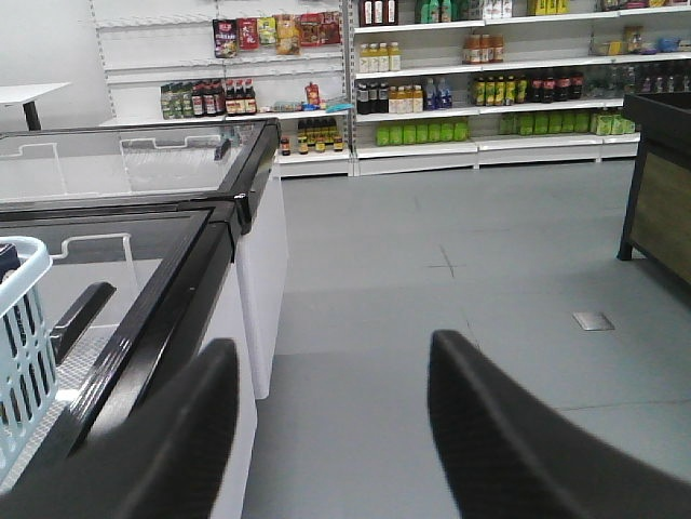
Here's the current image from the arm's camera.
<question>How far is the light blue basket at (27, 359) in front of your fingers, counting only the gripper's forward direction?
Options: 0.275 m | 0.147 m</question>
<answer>0.275 m</answer>
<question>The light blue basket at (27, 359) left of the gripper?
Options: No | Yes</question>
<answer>Yes</answer>
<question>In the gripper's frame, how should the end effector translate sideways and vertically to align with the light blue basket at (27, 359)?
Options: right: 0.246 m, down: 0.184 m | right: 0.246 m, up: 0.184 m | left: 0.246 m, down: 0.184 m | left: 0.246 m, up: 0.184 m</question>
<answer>left: 0.246 m, down: 0.184 m</answer>
